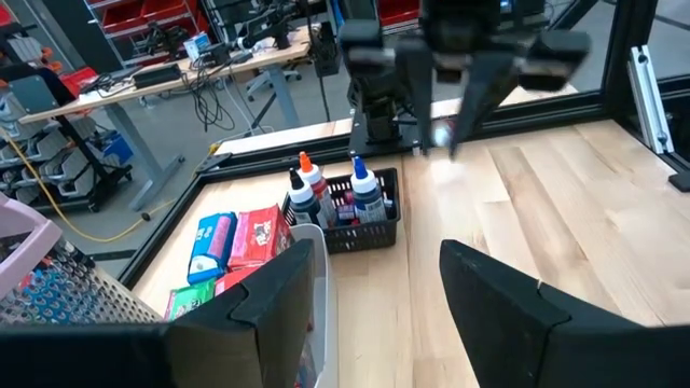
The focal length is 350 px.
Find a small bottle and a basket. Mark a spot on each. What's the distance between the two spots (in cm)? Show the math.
Small bottle: at (364, 184), depth ≈ 39.4 cm
Basket: at (368, 236), depth ≈ 42.1 cm
Difference in the image plane ≈ 6.2 cm
Depth difference = 42.1 - 39.4 = 2.7 cm
Straight-line distance = √(difference in the image plane² + depth difference²) = √(6.2² + 2.7²) = 6.8 cm
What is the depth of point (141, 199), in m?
2.51
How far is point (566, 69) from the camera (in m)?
0.26
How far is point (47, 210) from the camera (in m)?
2.59
